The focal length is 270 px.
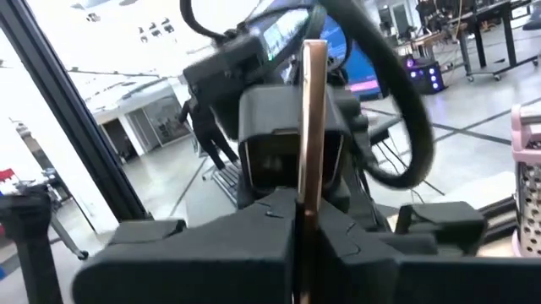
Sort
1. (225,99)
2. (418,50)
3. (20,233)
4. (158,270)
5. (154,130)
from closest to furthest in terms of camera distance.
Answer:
(158,270) < (225,99) < (20,233) < (418,50) < (154,130)

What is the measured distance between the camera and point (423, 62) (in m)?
4.341

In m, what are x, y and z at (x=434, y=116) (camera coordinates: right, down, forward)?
(2.154, -0.469, 3.601)

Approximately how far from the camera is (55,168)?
3668 millimetres

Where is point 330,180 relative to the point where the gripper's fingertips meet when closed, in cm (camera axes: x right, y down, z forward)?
(2.3, -0.3, 4.4)

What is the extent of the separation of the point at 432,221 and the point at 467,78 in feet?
17.114

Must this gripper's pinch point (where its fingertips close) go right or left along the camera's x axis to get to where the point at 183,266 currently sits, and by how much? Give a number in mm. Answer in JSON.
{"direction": "left", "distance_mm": 22}

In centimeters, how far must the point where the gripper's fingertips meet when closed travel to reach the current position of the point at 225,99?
10.2

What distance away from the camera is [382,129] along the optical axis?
36.71 inches

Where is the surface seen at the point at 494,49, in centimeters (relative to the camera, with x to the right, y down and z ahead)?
(351.1, -162.2, 427.6)

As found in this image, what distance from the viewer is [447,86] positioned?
4411 mm

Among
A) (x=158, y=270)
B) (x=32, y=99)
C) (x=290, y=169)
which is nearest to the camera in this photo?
(x=158, y=270)

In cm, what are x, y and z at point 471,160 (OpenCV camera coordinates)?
(173.2, 7.3, 236.2)

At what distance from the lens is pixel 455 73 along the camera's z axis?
4.530 metres

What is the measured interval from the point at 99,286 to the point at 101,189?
1.518 feet

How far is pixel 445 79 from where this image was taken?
4.539 meters

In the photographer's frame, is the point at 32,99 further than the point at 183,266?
Yes

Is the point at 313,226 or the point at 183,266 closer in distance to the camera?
the point at 183,266

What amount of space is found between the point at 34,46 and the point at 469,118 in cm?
378.9

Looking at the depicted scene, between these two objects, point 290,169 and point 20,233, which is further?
point 20,233

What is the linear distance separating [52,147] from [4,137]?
21.41 inches

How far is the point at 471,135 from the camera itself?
2772 millimetres

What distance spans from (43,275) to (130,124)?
532.2 cm

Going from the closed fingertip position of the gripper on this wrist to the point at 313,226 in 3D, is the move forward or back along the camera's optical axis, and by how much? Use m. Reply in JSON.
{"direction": "back", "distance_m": 0.030}

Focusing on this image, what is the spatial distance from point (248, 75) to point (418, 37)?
5.213 metres

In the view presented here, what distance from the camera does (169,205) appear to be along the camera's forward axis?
3870mm

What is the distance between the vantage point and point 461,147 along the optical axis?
8.683 feet
